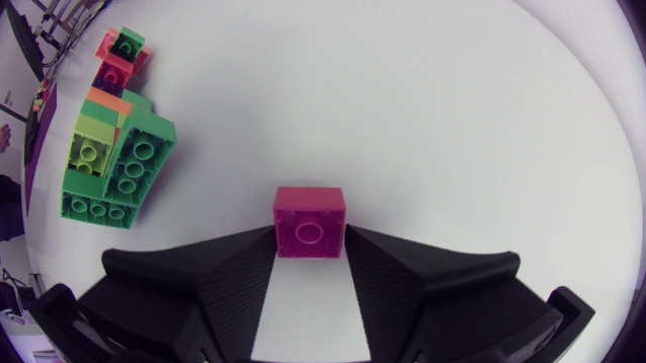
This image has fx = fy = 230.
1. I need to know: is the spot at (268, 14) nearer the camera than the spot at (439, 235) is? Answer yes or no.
No
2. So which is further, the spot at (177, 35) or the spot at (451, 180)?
The spot at (177, 35)
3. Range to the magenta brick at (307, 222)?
About 132 mm
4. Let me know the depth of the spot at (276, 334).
About 120 mm
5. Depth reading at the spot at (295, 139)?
About 140 mm
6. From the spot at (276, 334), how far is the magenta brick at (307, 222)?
About 76 mm
